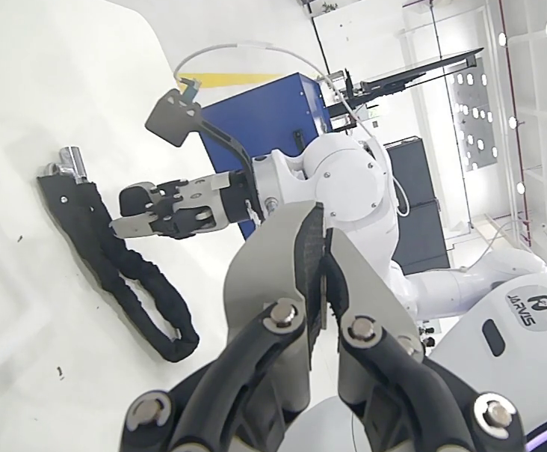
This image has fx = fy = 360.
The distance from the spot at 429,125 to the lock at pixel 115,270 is 6.7 m.
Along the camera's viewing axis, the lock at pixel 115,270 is 0.4 m out.
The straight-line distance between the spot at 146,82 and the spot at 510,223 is 7.3 m.
